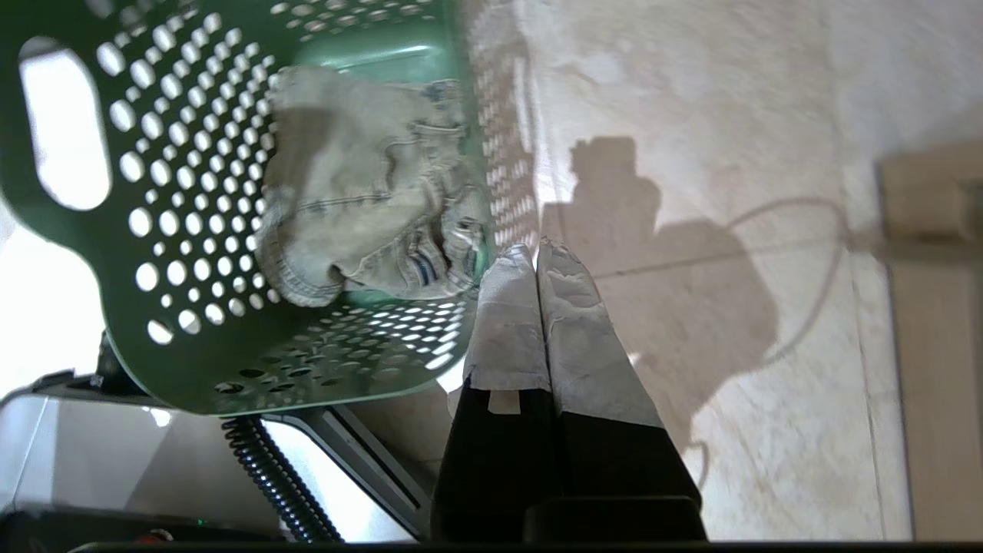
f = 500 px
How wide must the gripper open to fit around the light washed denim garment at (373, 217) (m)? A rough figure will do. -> 0.23
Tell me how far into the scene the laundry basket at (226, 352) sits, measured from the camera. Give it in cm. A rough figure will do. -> 39
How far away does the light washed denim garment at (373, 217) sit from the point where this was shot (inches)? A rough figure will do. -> 19
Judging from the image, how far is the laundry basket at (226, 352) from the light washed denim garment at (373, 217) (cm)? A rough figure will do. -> 18
